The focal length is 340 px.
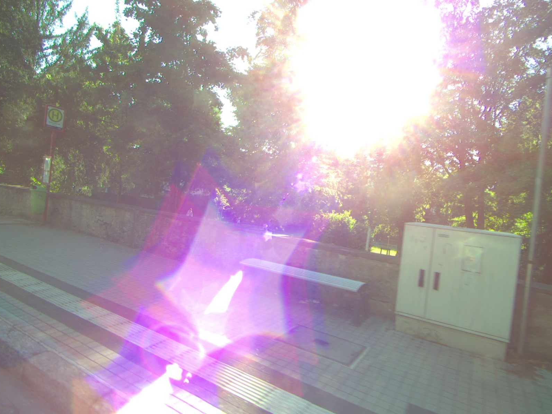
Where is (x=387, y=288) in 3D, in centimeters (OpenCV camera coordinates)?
(148, 104, 451)

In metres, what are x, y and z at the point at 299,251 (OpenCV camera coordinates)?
(0.36, 0.67, 5.23)

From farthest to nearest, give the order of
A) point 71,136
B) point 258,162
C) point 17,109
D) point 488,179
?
point 258,162 → point 17,109 → point 71,136 → point 488,179

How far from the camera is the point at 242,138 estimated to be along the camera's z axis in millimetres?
19794

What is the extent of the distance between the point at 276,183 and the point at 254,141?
246cm

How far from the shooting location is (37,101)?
12.6 metres

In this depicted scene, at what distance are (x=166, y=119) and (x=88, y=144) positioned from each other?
3.78 meters

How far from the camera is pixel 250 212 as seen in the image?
30332mm

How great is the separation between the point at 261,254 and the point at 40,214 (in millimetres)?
6836

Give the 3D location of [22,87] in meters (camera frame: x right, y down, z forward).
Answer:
(-8.50, -3.85, 11.42)

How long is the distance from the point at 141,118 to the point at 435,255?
27.4 ft

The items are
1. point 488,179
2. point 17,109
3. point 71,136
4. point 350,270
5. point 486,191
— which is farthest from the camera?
point 17,109

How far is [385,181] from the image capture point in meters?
6.81

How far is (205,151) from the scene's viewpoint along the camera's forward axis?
9.83 meters

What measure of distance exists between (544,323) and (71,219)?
380 inches

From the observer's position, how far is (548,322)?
3.63m

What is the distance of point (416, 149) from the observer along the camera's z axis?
7.42 meters

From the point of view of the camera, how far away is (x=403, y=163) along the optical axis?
7.65 m

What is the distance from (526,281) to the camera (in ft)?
13.5

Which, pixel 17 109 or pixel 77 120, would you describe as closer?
pixel 77 120

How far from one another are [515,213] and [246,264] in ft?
15.5

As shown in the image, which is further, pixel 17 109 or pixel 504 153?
pixel 17 109

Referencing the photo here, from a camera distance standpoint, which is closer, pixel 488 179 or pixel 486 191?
pixel 486 191
